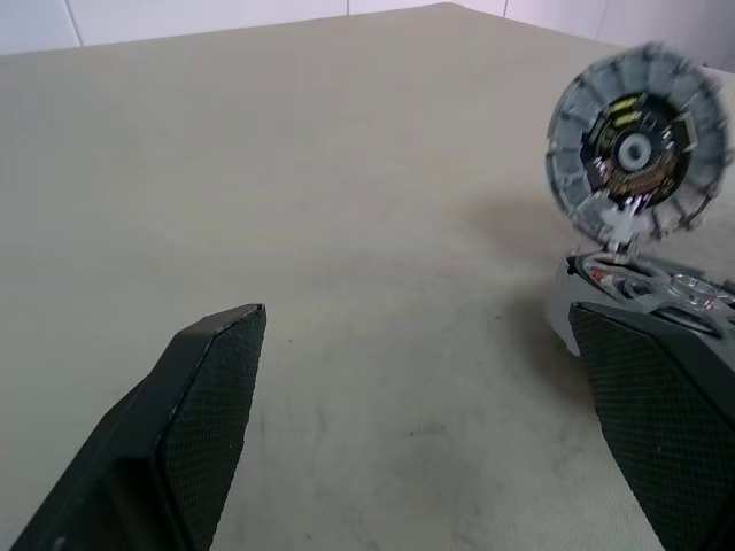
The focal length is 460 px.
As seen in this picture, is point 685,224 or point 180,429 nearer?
point 180,429

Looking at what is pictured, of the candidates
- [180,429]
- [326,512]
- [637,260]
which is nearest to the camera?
[180,429]

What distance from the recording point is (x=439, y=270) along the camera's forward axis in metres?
0.22

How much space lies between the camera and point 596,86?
18.0 cm

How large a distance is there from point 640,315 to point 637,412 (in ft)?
0.07

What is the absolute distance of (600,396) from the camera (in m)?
0.09

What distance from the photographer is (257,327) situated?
0.329ft

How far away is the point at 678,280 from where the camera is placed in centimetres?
16.3

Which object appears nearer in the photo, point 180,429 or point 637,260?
point 180,429

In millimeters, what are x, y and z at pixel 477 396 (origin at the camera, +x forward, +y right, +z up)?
(166, 38, -44)

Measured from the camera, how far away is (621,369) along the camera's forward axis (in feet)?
0.27

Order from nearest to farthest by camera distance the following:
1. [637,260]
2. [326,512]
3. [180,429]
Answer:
[180,429] → [326,512] → [637,260]

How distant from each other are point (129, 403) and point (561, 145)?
0.595ft

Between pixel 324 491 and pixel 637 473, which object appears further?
pixel 324 491

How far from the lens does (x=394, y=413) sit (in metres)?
0.16

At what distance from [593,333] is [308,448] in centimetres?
9.7

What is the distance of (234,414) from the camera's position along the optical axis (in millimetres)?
81

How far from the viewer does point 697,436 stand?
64 mm

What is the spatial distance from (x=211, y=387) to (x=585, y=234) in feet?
0.56

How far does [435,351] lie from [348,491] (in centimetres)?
6.6

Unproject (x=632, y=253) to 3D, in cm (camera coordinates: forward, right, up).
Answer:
(18.1, 10.3, 0.9)

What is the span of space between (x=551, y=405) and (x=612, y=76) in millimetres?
130

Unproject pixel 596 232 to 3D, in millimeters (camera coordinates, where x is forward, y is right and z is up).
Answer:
(191, 94, 18)
